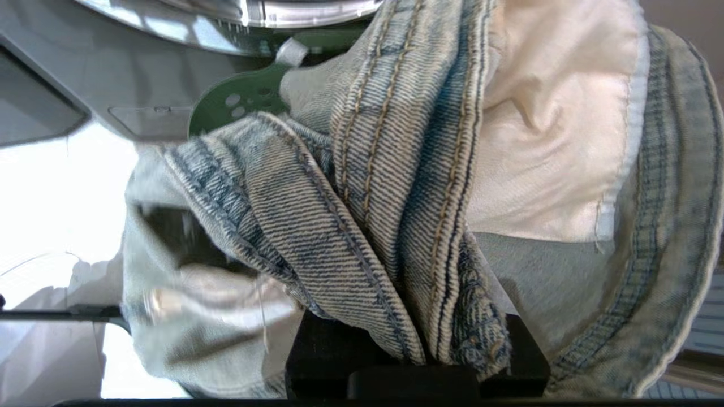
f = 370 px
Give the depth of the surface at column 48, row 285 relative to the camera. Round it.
~62 centimetres.
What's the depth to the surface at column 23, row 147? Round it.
~66 centimetres.
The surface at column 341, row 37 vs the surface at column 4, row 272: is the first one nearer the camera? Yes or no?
Yes.
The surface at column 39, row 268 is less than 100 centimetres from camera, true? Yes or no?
Yes.
